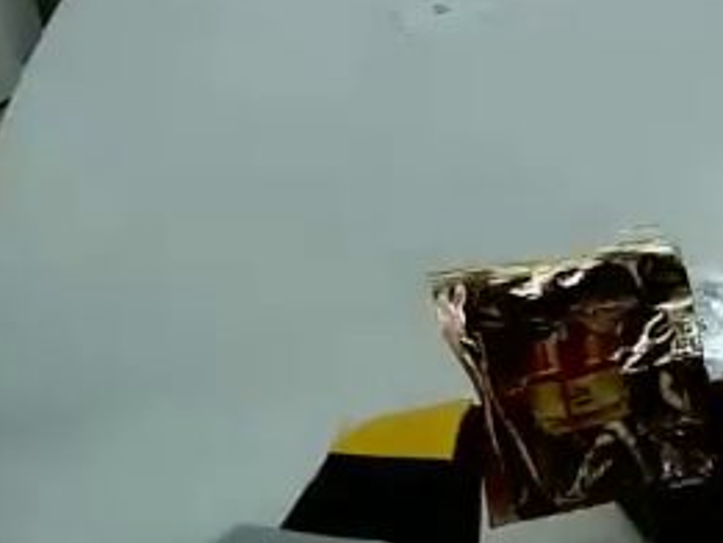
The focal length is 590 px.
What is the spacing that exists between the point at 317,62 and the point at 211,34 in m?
0.157

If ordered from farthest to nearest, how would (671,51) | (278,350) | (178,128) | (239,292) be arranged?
(178,128) → (671,51) → (239,292) → (278,350)

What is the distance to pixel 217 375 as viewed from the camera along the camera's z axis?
12.07 inches

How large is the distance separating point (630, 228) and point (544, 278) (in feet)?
0.645

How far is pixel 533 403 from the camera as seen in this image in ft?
0.394

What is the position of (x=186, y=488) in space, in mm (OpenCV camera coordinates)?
(-94, 109, 270)

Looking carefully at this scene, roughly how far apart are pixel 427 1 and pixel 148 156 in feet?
0.949

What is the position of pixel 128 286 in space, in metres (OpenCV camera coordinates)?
(-0.153, 0.018, 0.361)

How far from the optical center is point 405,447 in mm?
99

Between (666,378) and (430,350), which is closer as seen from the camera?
(666,378)

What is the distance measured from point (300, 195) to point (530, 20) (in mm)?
249

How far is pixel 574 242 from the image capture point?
0.297 meters

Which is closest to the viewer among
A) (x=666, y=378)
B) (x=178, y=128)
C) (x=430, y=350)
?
(x=666, y=378)

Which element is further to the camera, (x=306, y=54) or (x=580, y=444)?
(x=306, y=54)

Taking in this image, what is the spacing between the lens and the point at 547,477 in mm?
115

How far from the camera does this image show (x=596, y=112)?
35.4 centimetres

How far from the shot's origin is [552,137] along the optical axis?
0.350m

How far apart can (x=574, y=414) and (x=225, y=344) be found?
0.766ft

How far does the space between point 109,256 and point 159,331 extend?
0.280 feet

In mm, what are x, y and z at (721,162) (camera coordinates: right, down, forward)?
(215, -61, 299)

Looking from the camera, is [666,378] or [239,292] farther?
[239,292]

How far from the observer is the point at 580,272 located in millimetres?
123

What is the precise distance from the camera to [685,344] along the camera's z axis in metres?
0.110
